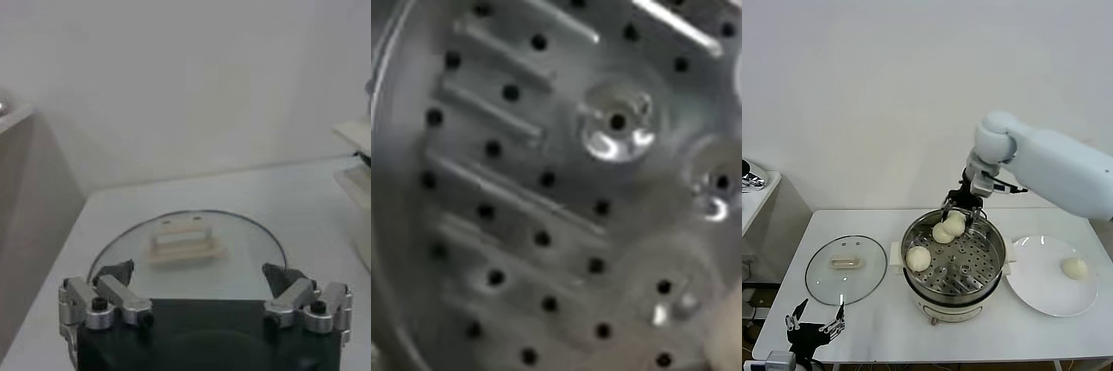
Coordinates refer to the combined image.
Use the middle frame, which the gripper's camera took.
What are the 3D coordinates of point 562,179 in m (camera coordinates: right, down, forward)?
(0.004, -0.002, 0.339)

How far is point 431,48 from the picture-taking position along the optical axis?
1.092 ft

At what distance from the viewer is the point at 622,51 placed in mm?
333

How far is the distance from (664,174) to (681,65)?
4.7cm

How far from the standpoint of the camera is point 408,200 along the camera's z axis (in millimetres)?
340

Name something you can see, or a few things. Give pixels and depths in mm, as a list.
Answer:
- tray [571,179]: 338 mm

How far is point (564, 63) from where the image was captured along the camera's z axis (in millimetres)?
334

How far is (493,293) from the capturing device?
34.4 centimetres

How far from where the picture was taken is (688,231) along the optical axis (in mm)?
340

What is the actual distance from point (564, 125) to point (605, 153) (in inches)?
0.79

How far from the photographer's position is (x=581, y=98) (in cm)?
33.5

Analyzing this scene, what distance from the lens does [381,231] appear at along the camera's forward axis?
0.338 metres

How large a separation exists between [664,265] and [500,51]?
11.1 centimetres

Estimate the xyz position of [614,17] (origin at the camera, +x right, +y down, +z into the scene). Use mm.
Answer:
(24, -69, 332)
